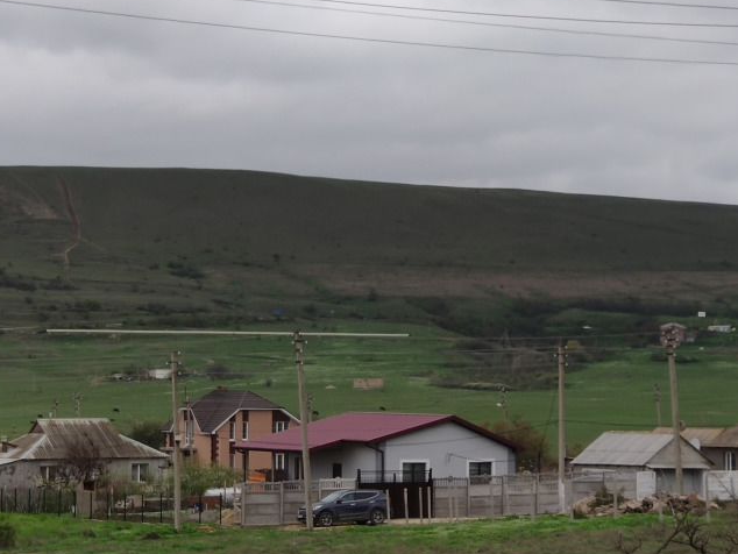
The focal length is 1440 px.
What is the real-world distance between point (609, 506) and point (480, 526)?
29.2ft

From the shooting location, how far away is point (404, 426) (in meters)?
77.3

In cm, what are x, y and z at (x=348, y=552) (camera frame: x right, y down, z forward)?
(-65, 875, 4579)

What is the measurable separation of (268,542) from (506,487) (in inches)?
732

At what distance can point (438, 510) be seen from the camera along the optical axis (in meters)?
67.8

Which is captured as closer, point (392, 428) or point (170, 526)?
point (170, 526)

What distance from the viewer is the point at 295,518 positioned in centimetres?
6446

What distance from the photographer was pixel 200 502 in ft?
245

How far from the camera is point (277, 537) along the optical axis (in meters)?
54.7

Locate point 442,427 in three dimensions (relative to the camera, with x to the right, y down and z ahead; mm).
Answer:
(4000, 8199, 78446)

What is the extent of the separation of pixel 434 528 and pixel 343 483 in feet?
56.9

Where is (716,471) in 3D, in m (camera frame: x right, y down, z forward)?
(16.87, 9.49, 70.64)

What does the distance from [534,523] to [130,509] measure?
90.2ft

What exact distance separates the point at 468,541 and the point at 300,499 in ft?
58.2

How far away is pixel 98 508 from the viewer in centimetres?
7557

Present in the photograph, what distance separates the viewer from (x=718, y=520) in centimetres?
4917

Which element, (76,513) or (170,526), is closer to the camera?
(170,526)

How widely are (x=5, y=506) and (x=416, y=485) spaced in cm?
2356

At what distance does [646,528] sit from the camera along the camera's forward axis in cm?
4784

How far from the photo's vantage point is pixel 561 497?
217 ft

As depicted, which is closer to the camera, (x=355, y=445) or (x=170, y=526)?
(x=170, y=526)
